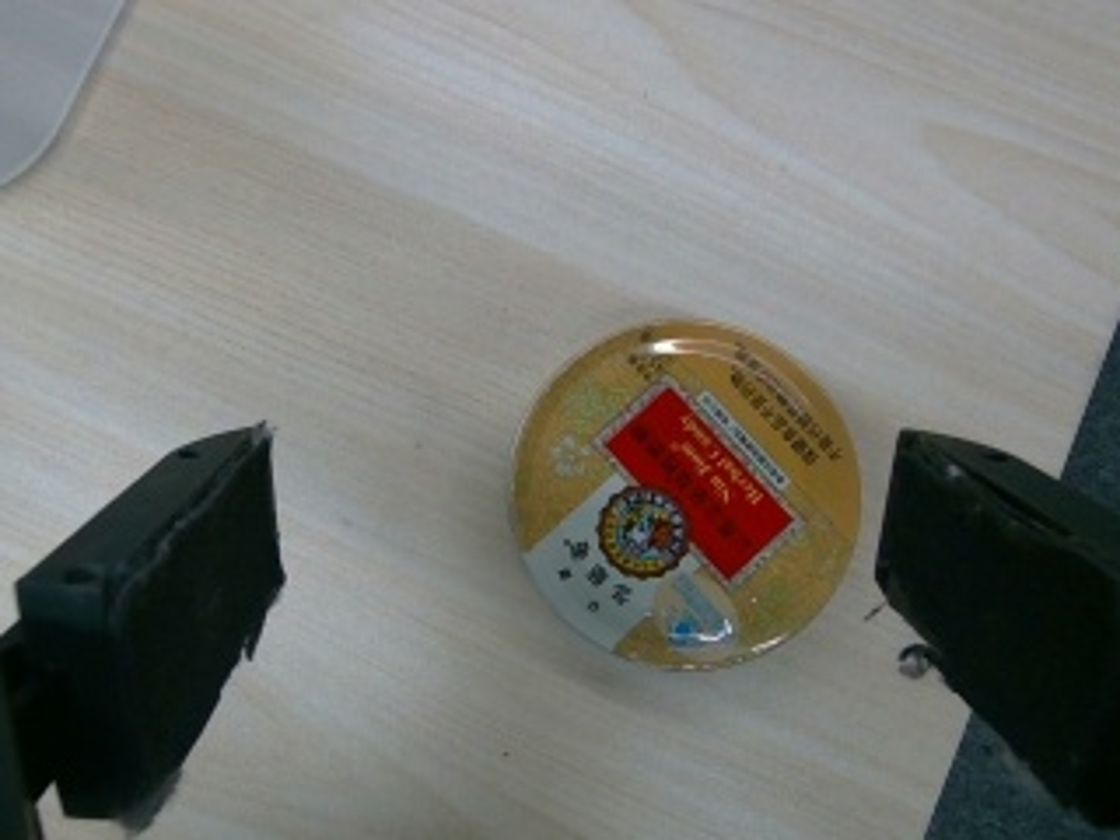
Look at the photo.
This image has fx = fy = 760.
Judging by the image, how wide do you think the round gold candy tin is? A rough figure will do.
68 mm
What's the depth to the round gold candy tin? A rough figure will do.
151 mm
